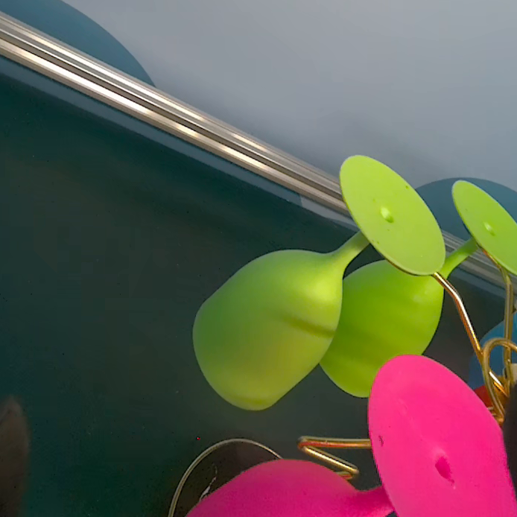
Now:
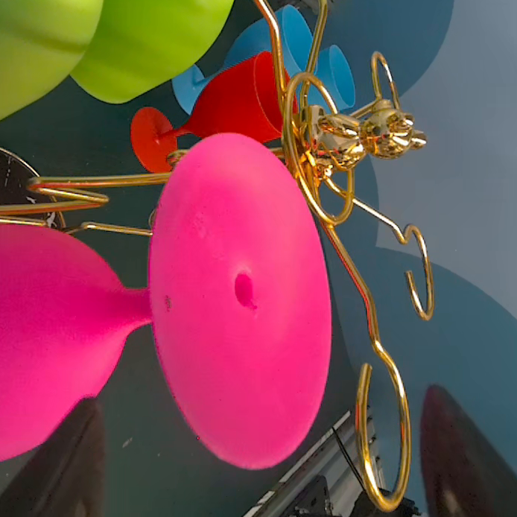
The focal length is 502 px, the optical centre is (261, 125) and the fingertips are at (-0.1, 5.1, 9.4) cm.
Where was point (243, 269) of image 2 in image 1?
[441, 452]
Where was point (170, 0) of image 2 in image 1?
[391, 300]
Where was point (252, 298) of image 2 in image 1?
[450, 474]
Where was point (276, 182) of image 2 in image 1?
[457, 392]
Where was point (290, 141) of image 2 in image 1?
[494, 395]
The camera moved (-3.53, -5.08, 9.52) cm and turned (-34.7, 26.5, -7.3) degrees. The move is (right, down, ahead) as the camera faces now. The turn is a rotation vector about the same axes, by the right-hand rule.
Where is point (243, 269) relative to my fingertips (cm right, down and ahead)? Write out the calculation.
Same point in image 1: (441, 452)
Lens distortion: small, but non-square pixels can throw off triangulation
Depth by eye ≈ 13.0 cm
Right of the camera ≈ -0.5 cm
Down from the camera ≈ 3.5 cm
From the fingertips = (right, down, depth) − fingertips = (-0.5, 3.5, 13.0) − (-0.1, 5.1, 9.4) = (-0.4, -1.6, 3.6) cm
Between the fingers? no
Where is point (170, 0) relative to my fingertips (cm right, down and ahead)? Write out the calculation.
Same point in image 1: (391, 300)
Lens distortion: small, but non-square pixels can throw off triangulation
Depth by eye ≈ 27.7 cm
Right of the camera ≈ -5.1 cm
Down from the camera ≈ -6.4 cm
From the fingertips = (right, down, depth) − fingertips = (-5.1, -6.4, 27.7) − (-0.1, 5.1, 9.4) = (-5.0, -11.5, 18.3) cm
Between the fingers? no
